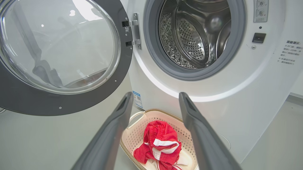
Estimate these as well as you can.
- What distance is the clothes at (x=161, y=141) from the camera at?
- 391 mm.
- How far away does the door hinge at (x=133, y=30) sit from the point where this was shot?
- 460 mm.
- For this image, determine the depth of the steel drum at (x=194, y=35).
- 686 mm.
